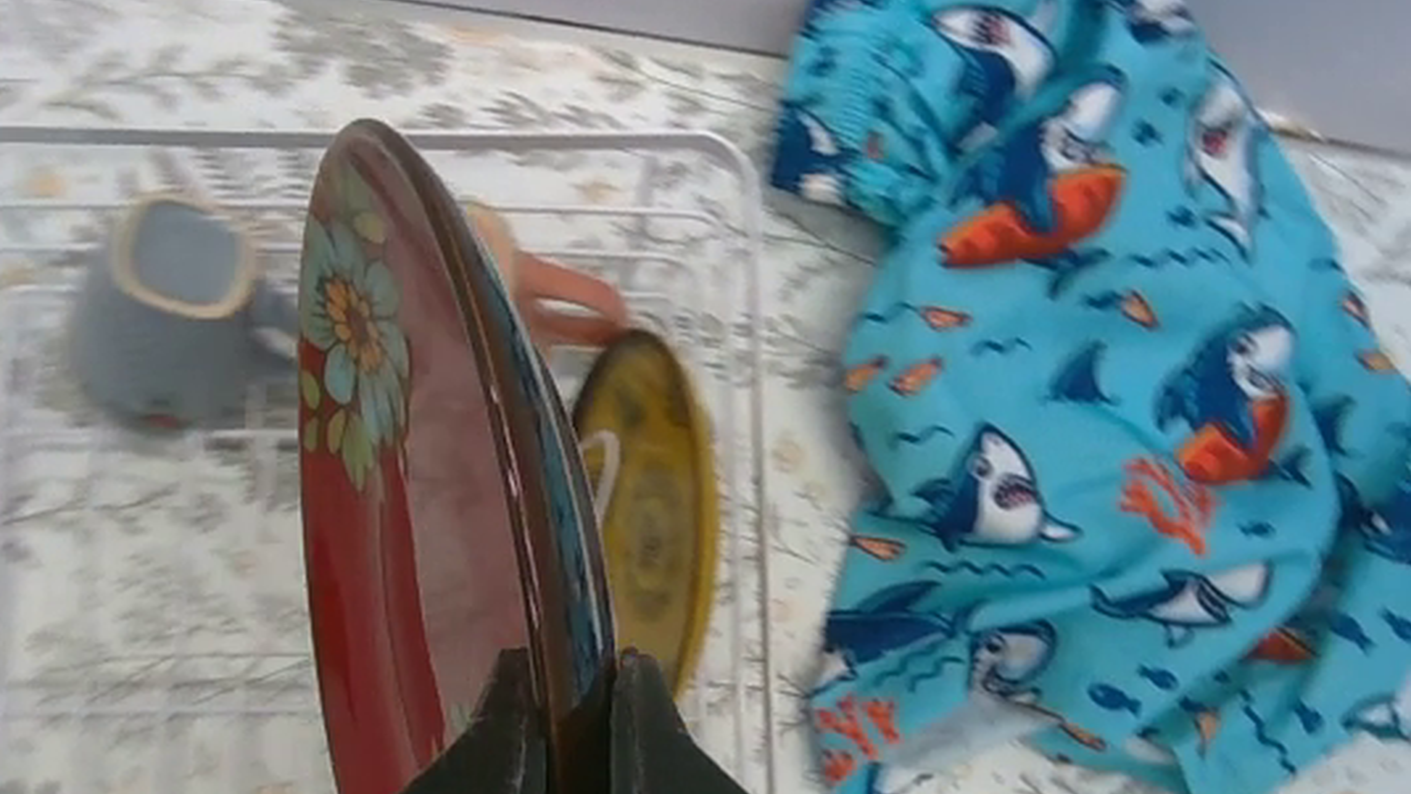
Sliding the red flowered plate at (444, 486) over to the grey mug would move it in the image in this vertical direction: up.
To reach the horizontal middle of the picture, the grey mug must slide right.
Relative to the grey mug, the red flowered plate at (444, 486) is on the right in the image.
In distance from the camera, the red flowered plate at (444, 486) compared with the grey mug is closer.
